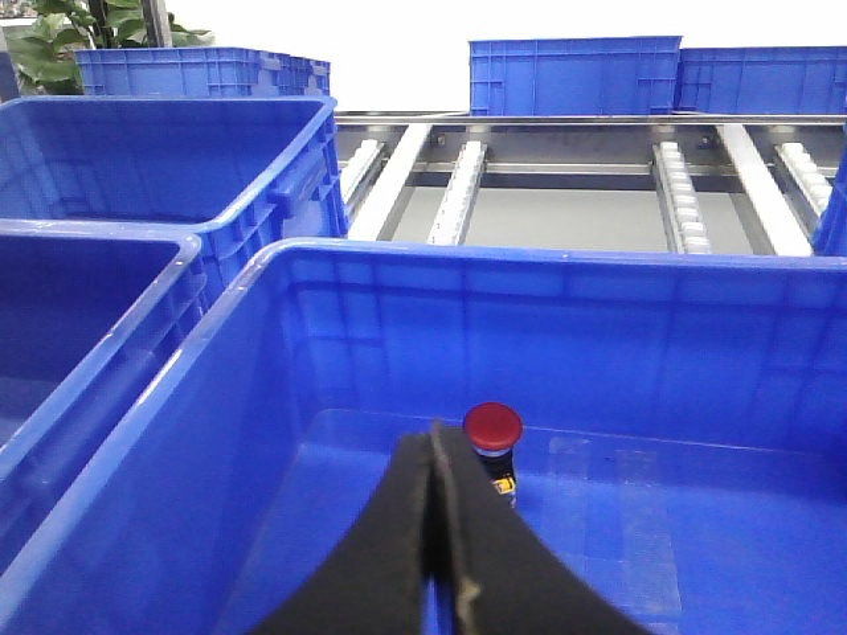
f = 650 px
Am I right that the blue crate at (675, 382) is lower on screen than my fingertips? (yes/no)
no

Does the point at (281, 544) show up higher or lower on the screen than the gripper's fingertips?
lower

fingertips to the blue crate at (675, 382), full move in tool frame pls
right: 17.7 centimeters, then down: 14.1 centimeters, then forward: 30.7 centimeters

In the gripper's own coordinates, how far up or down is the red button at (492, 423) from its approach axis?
down: 15.0 centimeters

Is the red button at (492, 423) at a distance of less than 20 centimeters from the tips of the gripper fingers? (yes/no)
no

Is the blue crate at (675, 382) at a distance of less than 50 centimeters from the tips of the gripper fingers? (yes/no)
yes

